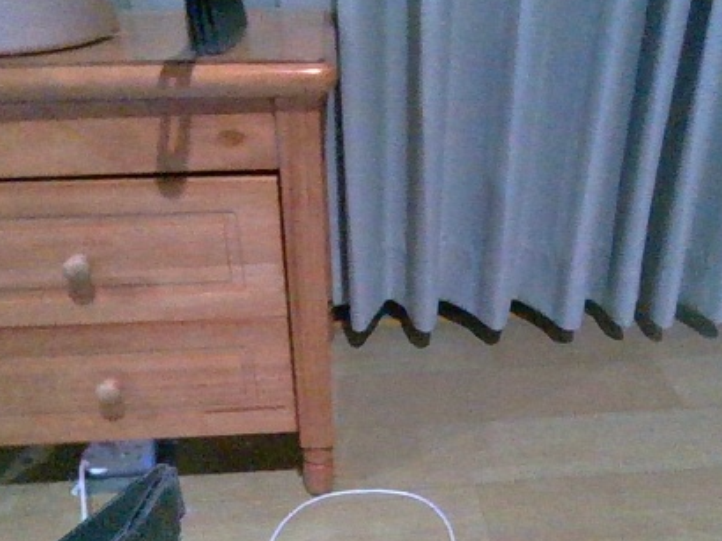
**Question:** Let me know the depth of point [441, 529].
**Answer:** 83.0cm.

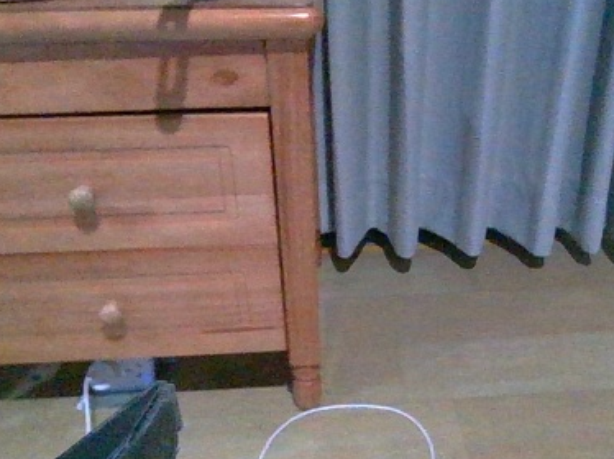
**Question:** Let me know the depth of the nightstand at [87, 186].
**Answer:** 71.0cm.

